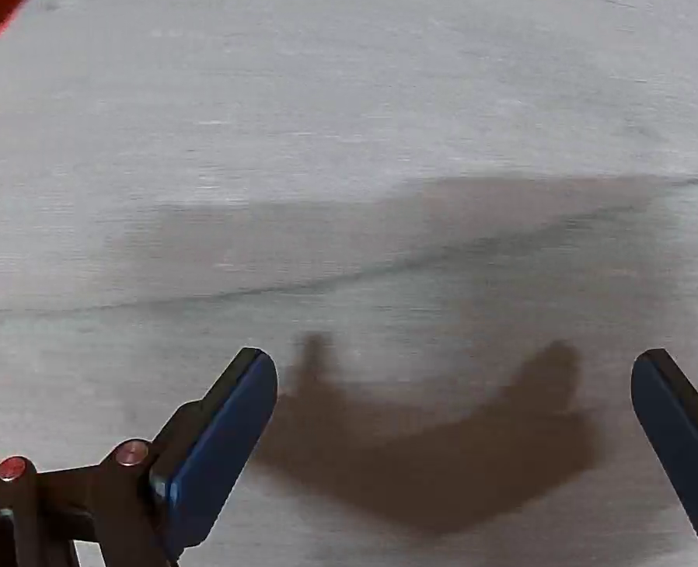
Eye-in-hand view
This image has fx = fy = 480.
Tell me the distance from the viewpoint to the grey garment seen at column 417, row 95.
14.1 centimetres
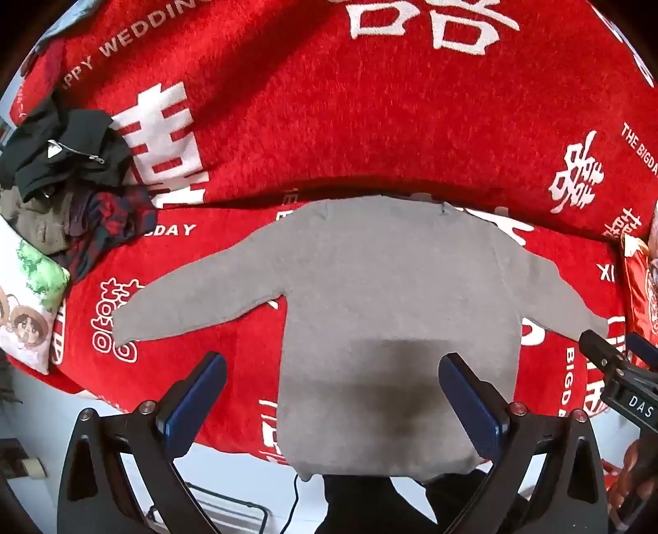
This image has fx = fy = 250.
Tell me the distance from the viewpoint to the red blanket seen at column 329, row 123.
31.9 centimetres
